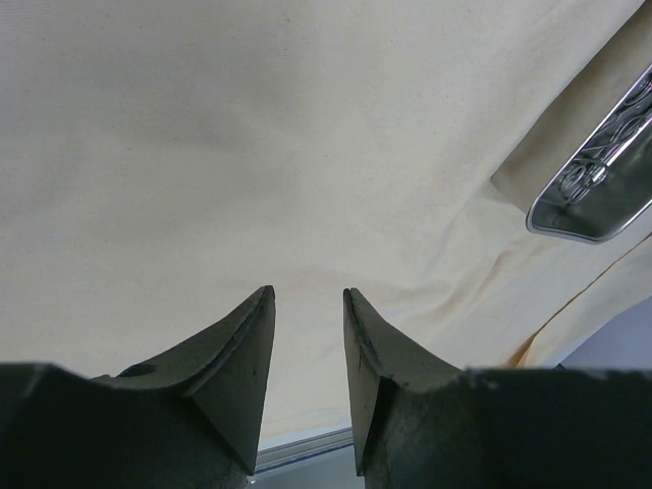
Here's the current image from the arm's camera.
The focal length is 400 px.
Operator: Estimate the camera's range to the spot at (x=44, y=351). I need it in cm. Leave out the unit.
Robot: 22
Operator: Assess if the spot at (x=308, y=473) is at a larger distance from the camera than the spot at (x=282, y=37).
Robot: Yes
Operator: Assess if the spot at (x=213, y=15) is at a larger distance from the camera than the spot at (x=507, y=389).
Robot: Yes
